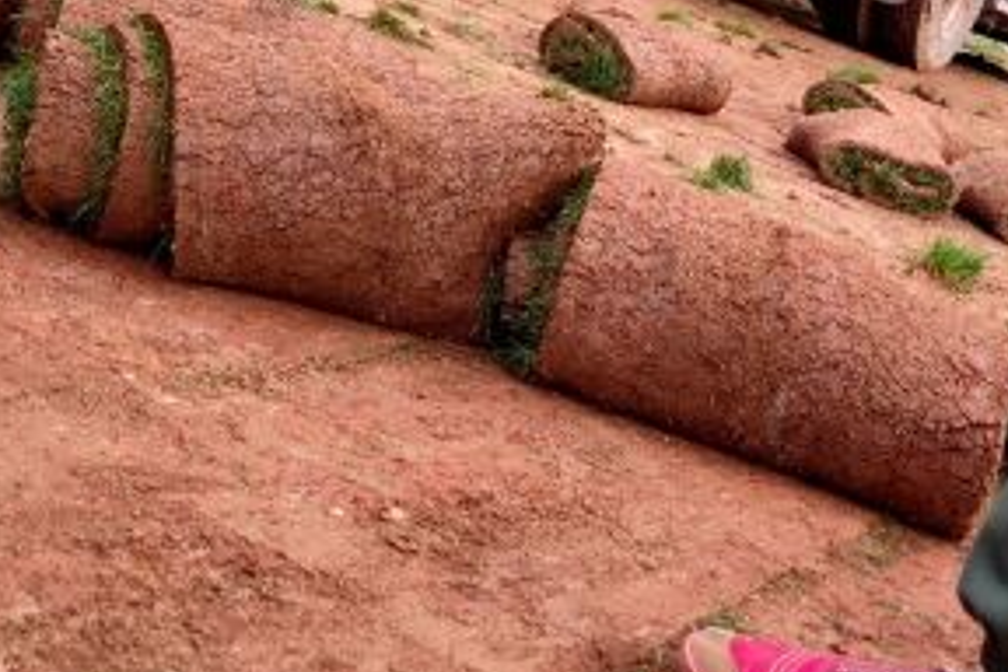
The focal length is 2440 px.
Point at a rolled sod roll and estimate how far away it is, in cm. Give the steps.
Position in the image: (764, 344)
Endpoints: (526, 246), (1002, 435)
Apparent size = √((1002 − 526)² + (435 − 246)²) = 512 px
Physical size ≈ 38.2 cm
Distance from the camera = focal length × physical size ÷ apparent size = 2440 × 38.2 ÷ 512 = 182.0 cm
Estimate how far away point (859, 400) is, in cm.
178.9
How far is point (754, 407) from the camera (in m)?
1.82
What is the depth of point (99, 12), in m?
1.83
